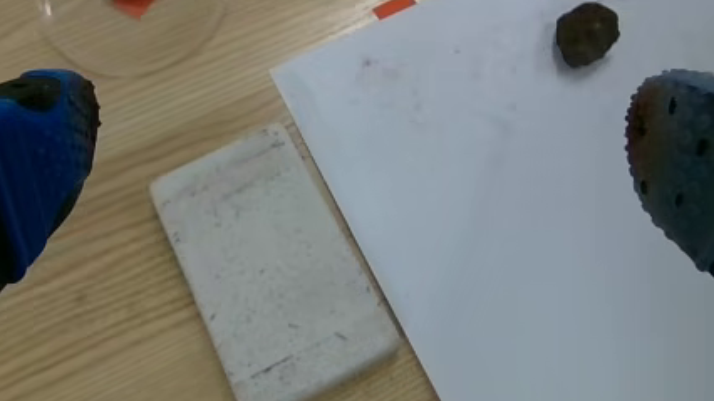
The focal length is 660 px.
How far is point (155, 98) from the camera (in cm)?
29.9
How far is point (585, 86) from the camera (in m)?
0.289
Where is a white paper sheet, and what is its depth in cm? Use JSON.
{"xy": [553, 232], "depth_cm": 26.2}
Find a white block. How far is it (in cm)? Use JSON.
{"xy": [272, 269], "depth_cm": 25.0}
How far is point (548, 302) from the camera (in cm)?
25.1
